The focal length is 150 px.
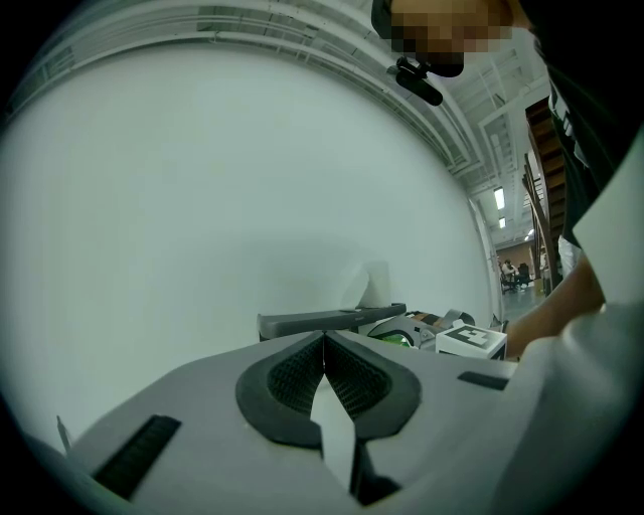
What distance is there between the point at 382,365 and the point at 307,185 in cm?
37.6

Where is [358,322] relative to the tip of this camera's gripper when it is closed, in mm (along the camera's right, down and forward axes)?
(49, 49, 113)

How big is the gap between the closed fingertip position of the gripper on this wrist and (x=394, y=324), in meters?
0.16

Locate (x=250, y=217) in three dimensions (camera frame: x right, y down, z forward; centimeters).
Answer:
(-13.9, -7.6, 27.1)

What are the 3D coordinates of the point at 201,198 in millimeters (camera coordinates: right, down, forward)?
(-227, -110, 232)

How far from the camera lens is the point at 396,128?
2.881ft

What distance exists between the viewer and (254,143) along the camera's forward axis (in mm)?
306

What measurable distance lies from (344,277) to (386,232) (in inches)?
8.93

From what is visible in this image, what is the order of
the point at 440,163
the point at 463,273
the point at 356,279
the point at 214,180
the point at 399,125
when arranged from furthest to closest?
the point at 440,163 → the point at 399,125 → the point at 463,273 → the point at 356,279 → the point at 214,180

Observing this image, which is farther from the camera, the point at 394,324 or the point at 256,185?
the point at 256,185

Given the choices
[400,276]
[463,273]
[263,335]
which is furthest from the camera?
[463,273]

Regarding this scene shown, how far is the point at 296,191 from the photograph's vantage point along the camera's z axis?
0.33 m

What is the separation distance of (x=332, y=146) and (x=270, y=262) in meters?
0.43

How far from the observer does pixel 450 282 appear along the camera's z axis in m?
0.66

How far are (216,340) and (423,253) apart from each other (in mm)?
694

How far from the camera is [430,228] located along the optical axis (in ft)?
2.12

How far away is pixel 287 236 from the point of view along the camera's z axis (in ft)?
0.98

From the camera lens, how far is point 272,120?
348 millimetres

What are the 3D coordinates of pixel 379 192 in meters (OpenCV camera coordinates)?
(0.202, -0.229, 0.495)

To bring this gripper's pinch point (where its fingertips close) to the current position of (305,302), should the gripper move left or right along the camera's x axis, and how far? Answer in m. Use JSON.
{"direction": "left", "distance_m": 0.041}

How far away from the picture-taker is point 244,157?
0.29 m

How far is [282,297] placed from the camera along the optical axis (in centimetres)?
26.9

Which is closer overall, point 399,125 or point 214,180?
point 214,180

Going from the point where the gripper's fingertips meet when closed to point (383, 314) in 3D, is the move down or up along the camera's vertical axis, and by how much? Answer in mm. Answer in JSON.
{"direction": "down", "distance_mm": 50}

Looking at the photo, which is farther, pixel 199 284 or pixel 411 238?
pixel 411 238

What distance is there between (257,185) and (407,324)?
0.38m

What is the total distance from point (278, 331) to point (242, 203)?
0.796ft
